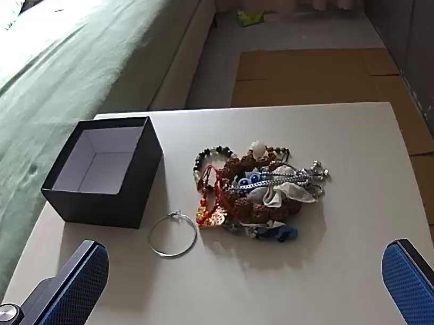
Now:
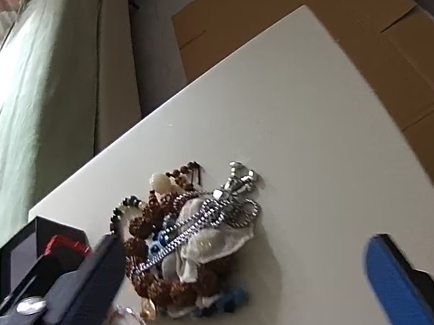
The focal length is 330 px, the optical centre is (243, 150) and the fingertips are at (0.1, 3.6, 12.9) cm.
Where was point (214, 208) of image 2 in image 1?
[301, 176]
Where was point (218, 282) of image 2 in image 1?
[287, 216]
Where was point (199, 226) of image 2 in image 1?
[289, 180]
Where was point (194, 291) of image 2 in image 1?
[270, 215]
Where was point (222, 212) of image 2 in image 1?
[306, 180]
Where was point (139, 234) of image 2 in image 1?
[233, 169]
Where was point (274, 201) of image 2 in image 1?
[334, 192]
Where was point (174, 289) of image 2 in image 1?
[257, 207]
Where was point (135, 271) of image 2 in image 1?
[226, 188]
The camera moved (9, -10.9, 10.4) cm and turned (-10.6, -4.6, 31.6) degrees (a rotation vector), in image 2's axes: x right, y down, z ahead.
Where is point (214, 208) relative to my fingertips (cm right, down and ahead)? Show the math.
Same point in image 1: (301, 176)
Lens distortion: small
Without the rotation = (301, 176) rotated by (10.6, 4.6, -31.6) degrees = (317, 75)
Disparity in y = 75 - 208 = -133 px
Pixels from centre = 75 - 150 = -75 px
Depth = (focal length * move down - pixels from centre * move ahead) / disparity = (330 * (-10.9) - (-75) * 10.4) / (-133) = (-3597 - (-780)) / (-133) = -2817 / (-133) = 21.2 cm
Right of the camera = (x - centre x) * depth / focal length = (214 - 243) * 21.2 / 330 = -1.9 cm
Down from the camera = (y - centre y) * depth / focal length = (208 - 150) * 21.2 / 330 = 3.7 cm
Offset = (right, down, depth) - fingertips = (-1.9, 3.7, 21.2) - (0.1, 3.6, 12.9) = (-2.0, 0.1, 8.3) cm
Between the fingers? no
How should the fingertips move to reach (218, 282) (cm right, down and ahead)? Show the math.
Same point in image 1: (287, 216)
Lens distortion: small
Without the rotation = (287, 216) rotated by (10.6, 4.6, -31.6) degrees = (324, 118)
Disparity in y = 118 - 282 = -164 px
Pixels from centre = 118 - 150 = -32 px
Depth = (focal length * move down - pixels from centre * move ahead) / disparity = (330 * (-10.9) - (-32) * 10.4) / (-164) = (-3597 - (-332.8)) / (-164) = -3264.2 / (-164) = 19.9 cm
Right of the camera ~ -1.6 cm
Down from the camera ~ 8.5 cm
Offset = (right, down, depth) - fingertips = (-1.6, 8.5, 19.9) - (0.1, 3.6, 12.9) = (-1.7, 4.9, 7.0) cm
Between the fingers? no
